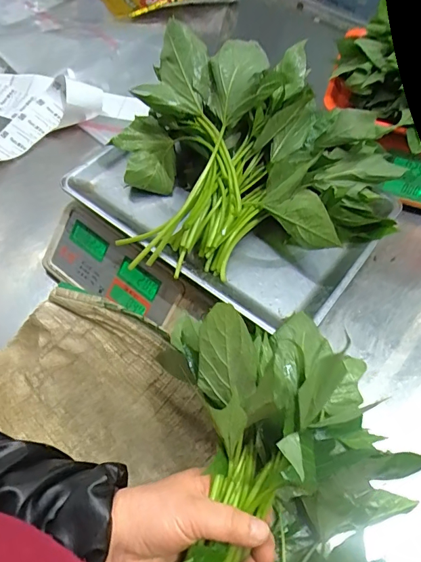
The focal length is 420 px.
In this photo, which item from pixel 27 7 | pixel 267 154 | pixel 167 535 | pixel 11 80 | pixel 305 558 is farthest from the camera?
pixel 27 7

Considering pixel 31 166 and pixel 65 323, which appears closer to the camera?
pixel 65 323

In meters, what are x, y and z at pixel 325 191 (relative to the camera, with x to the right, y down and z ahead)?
(0.127, -0.098, 0.460)

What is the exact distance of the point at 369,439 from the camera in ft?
1.105

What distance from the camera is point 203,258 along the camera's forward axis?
1.468 feet

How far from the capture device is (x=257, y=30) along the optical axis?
104.0cm

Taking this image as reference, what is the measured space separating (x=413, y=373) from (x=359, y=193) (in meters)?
0.224

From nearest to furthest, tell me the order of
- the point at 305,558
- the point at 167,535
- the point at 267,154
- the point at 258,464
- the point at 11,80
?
the point at 167,535
the point at 258,464
the point at 305,558
the point at 267,154
the point at 11,80

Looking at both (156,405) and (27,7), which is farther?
(27,7)

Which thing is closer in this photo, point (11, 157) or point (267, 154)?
point (267, 154)

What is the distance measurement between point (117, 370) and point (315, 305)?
236mm

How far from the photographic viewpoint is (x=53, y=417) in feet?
1.484

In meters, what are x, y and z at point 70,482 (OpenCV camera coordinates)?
(-0.099, 0.143, 0.298)

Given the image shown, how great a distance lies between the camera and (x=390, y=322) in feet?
1.745

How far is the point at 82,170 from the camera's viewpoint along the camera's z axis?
1.639 feet

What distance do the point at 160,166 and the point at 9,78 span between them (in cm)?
42.0

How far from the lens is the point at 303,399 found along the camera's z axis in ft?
0.955

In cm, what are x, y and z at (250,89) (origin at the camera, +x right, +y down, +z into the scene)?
(3.8, -18.4, 40.4)

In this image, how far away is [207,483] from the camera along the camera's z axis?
12.45 inches

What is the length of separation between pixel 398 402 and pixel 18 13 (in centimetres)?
94.0

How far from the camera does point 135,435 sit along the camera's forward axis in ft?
1.474

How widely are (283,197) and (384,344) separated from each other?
23.3 cm

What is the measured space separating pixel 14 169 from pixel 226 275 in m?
0.416
